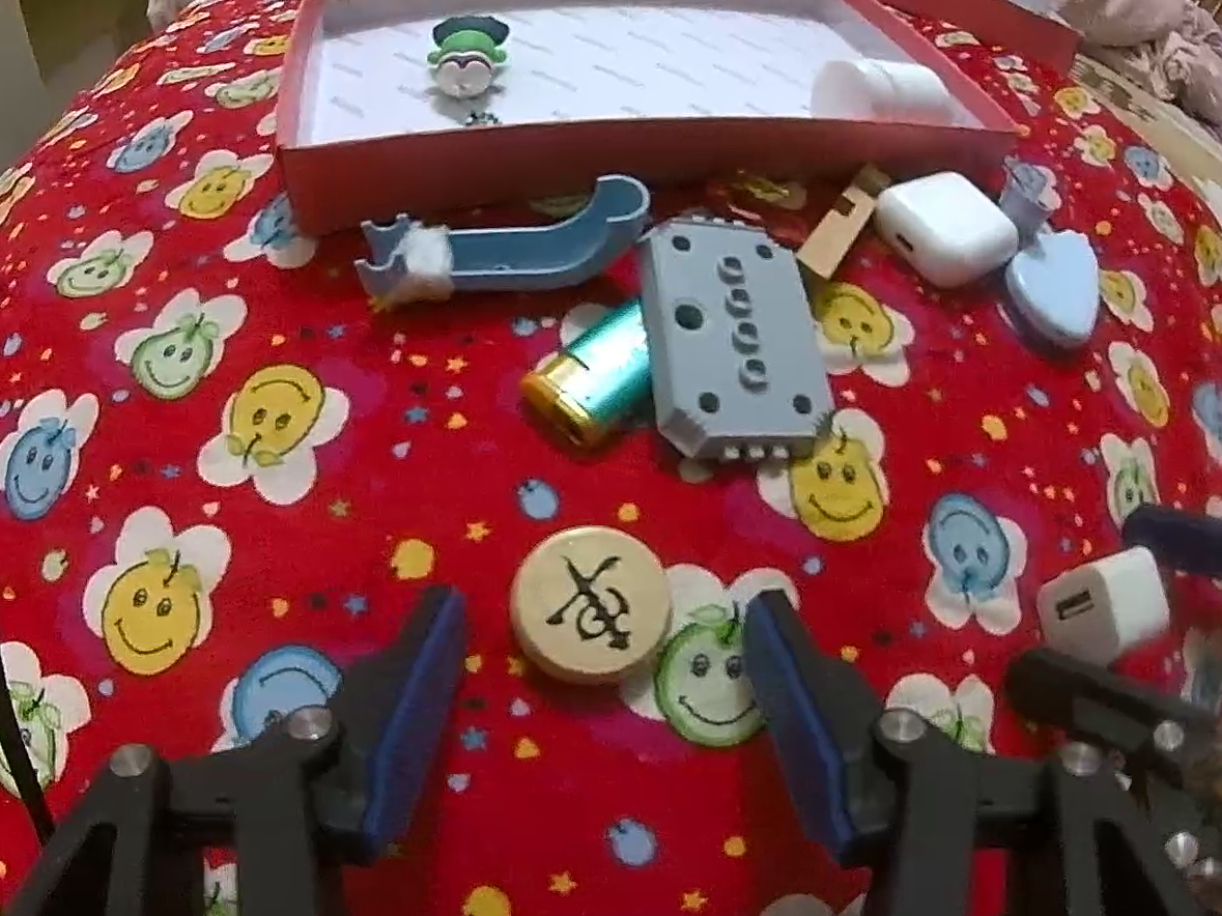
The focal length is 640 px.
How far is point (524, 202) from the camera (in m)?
0.182
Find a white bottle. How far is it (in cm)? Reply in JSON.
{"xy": [881, 90], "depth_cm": 18.4}
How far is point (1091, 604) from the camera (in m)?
0.114
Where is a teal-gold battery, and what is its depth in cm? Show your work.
Location: (596, 383)
Edge pixels: (547, 420), (647, 344)
Span in the image = sqrt((647 - 547)^2 + (420 - 344)^2) = 126 px
Actual span: about 3.0 cm
Distance = focal length * actual span / span in the image = 640 * 3.0 / 126 = 15.2 cm
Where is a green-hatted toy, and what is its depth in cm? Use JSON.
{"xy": [469, 59], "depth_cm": 19.3}
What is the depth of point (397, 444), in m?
0.141
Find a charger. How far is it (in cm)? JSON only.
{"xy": [1106, 603], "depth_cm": 11.0}
